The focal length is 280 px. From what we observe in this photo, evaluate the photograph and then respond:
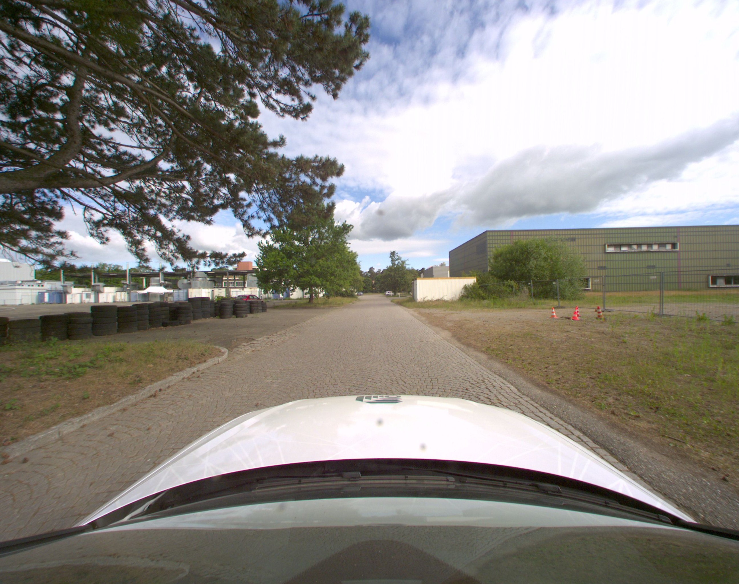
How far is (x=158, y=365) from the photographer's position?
5338 millimetres

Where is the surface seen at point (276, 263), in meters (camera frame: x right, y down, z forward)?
(-9.30, -2.52, 26.15)

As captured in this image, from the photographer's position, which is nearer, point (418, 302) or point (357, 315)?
point (357, 315)

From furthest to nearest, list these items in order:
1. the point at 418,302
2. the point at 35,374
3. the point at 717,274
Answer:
the point at 717,274
the point at 418,302
the point at 35,374

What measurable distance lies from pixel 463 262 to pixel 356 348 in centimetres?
5123

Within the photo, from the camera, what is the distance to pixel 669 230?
4208cm

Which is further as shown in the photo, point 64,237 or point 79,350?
point 64,237

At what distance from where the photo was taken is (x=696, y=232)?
4202cm

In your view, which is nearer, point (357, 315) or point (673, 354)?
point (673, 354)

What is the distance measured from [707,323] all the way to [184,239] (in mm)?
19742

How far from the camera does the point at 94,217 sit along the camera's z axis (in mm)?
10416

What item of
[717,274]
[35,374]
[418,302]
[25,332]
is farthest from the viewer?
[717,274]

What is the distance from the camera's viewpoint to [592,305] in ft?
62.6

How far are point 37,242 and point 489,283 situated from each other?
28.9 metres

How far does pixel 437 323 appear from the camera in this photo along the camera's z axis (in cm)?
1252

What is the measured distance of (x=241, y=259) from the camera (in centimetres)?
1194

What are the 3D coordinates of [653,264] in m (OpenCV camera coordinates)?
(42.36, -3.92, 42.06)

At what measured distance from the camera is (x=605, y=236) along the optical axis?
42131mm

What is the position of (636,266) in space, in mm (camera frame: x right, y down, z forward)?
(39870, -3597, 42043)

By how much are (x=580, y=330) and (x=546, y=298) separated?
19.4 m

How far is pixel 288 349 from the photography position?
7.50 metres

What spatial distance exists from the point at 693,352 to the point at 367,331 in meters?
8.17

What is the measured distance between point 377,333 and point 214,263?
6889 millimetres
